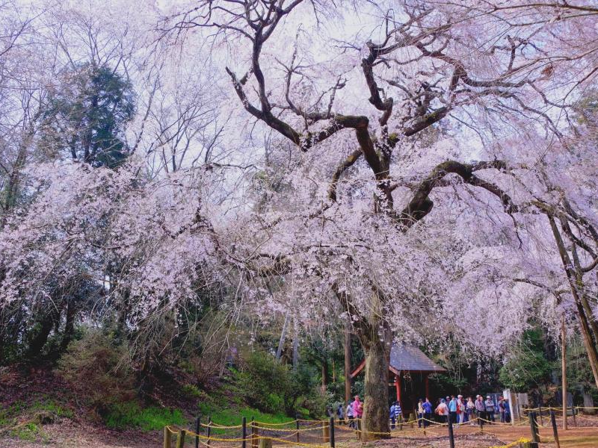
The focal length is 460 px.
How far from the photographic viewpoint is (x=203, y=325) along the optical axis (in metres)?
13.9

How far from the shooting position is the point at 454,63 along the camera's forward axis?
22.2 ft

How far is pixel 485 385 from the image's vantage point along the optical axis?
21.6 metres

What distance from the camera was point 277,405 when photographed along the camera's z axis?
56.3 ft

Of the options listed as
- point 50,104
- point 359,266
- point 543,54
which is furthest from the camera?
point 50,104

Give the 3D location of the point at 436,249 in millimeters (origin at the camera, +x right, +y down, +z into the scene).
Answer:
(2516, 471, 8549)

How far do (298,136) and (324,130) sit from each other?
47 centimetres

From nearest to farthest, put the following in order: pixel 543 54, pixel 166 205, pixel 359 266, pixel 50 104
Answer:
pixel 543 54 < pixel 359 266 < pixel 166 205 < pixel 50 104

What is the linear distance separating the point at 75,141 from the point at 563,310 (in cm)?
1467

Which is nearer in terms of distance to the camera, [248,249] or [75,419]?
[248,249]

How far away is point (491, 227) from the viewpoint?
10.0 metres

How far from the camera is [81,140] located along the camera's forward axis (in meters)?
14.9

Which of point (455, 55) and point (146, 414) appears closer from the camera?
point (455, 55)

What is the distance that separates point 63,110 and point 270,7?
983 centimetres

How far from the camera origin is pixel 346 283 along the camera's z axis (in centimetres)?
767

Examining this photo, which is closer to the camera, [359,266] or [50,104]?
[359,266]

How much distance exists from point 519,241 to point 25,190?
1277 cm

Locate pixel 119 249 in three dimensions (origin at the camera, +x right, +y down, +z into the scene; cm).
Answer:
(-355, 51, 909)

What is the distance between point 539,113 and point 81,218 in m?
8.54

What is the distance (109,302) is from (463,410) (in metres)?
11.6

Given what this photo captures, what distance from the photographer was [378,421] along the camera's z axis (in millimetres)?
8175

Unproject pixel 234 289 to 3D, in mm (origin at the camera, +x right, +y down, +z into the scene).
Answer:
(-1267, 1280, 9047)

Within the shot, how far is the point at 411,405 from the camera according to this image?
699 inches
